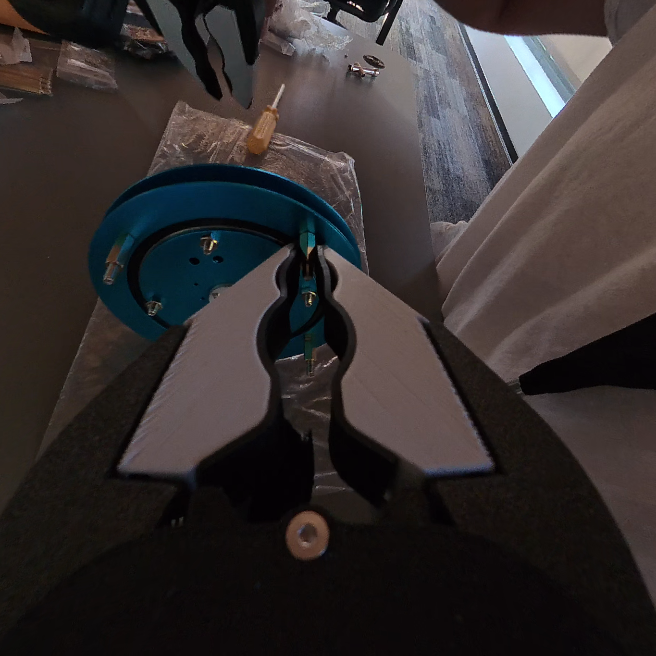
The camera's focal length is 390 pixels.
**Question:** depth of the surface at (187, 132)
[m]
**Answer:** roughly 0.30 m

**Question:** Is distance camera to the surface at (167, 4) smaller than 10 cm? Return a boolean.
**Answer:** false

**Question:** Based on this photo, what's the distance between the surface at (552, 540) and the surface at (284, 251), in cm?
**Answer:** roughly 10 cm

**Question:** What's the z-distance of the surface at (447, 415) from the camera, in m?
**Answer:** roughly 0.08 m

